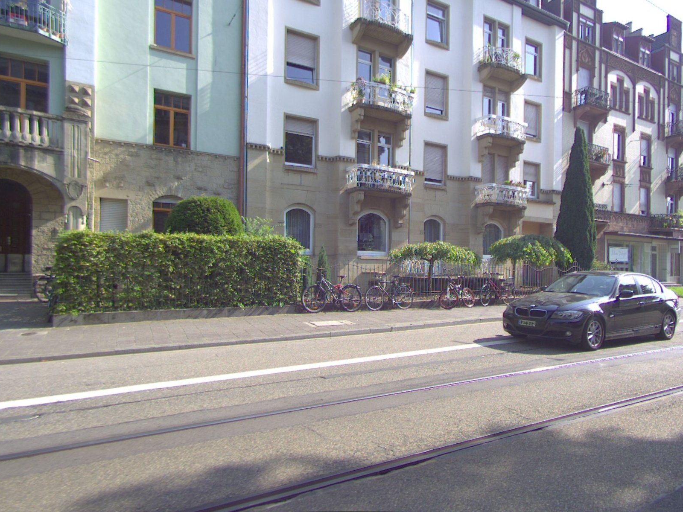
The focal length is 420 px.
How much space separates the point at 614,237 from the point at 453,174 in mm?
15566

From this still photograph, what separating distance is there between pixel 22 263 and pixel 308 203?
1035 cm

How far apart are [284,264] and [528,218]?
18.5m

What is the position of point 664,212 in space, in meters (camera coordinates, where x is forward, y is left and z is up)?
(32.72, -25.62, 3.35)

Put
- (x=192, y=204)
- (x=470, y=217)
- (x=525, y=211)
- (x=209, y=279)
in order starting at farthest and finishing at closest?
(x=525, y=211) > (x=470, y=217) > (x=192, y=204) > (x=209, y=279)

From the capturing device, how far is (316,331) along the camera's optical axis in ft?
29.0

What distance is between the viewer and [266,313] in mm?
10554

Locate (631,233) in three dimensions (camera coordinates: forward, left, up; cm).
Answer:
(2935, -2063, 154)

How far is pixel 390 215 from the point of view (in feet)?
64.7

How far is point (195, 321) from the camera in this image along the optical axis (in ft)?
31.0

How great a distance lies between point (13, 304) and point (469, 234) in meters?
19.0

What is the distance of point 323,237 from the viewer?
60.8ft

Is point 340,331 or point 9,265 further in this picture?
point 9,265

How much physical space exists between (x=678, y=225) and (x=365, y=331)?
34.2 m

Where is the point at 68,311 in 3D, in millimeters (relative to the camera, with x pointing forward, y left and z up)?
(8957, 5729, -1117)

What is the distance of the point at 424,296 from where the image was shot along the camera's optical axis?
13.6m

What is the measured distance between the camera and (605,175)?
28502 mm

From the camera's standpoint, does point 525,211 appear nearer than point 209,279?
No

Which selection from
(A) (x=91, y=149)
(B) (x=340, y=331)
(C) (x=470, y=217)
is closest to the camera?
(B) (x=340, y=331)

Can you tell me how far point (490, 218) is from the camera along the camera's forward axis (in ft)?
75.8

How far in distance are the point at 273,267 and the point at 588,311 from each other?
289 inches

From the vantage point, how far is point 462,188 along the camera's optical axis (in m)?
22.2
